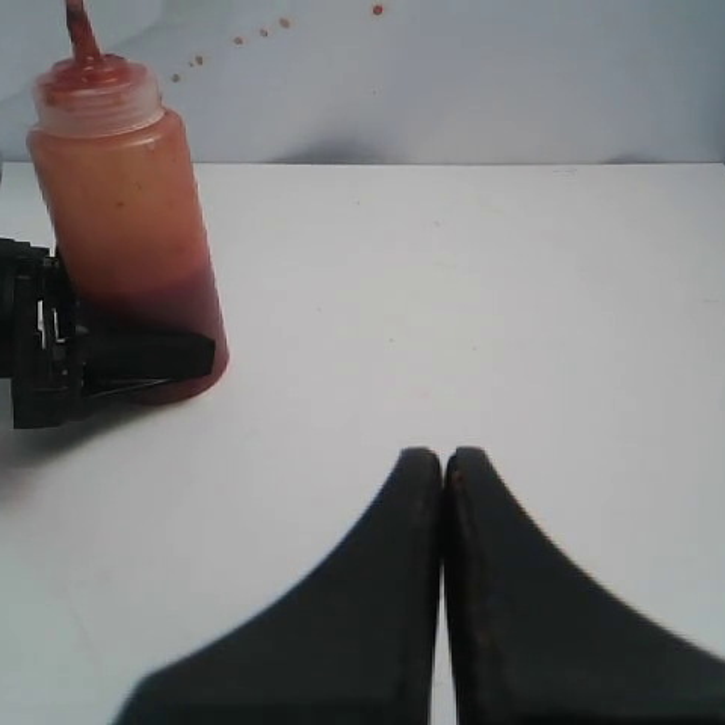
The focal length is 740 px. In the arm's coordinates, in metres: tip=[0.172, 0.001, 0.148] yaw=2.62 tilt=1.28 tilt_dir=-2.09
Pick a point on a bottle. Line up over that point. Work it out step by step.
Bottle: at (124, 197)
Going straight down, the gripper lands: below the picture
Gap right in the picture ≈ -0.148 m
Gap up in the picture ≈ 0.254 m
Picture right, in the arm's axes = (cos(yaw), sin(yaw)) = (cos(2.62), sin(2.62)) = (-0.867, 0.498)
Picture up, in the arm's axes = (-sin(yaw), cos(yaw)) = (-0.498, -0.867)
Move = gap right × picture right + gap up × picture up = -0.148 × (-0.867, 0.498) + 0.254 × (-0.498, -0.867) = (0.002, -0.294) m
Goal = tip + move = (0.172, 0.001) + (0.002, -0.294) = (0.174, -0.293) m
Distance to move = √(0.002² + (-0.294)²) = 0.294 m
Lined up before the move (within 0.02 m)? 0.294 ≥ 0.02, so no
